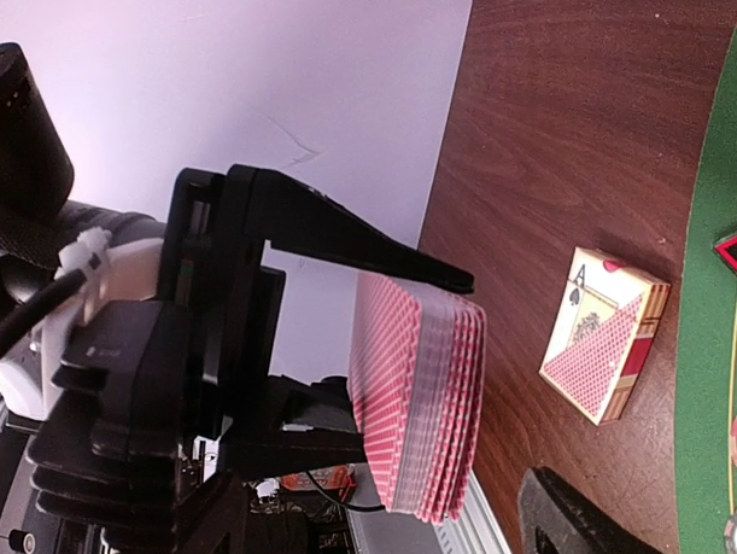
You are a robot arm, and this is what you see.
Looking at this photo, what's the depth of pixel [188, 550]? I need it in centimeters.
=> I'd say 6.3cm.
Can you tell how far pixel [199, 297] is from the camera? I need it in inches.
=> Maybe 4.7in.
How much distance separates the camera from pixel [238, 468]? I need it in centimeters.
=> Roughly 12.7cm.
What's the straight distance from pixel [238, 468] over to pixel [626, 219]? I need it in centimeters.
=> About 24.4cm.
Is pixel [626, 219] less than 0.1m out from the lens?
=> no
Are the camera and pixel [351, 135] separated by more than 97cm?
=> no
